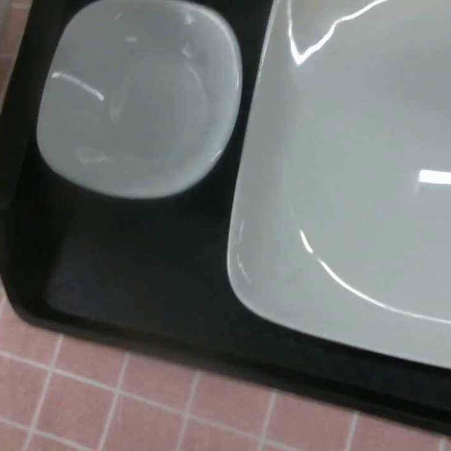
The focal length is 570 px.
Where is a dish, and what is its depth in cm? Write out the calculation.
Pixel: (142, 91)
Edges: (46, 79), (236, 115)
Apparent size = √((236 − 46)² + (115 − 79)²) = 193 px
True size ≈ 12.7 cm
Distance from the camera = focal length × true size ÷ apparent size = 570 × 12.7 ÷ 193 = 37.5 cm
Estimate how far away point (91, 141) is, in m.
0.371
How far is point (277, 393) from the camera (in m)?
0.334
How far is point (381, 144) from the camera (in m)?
0.339
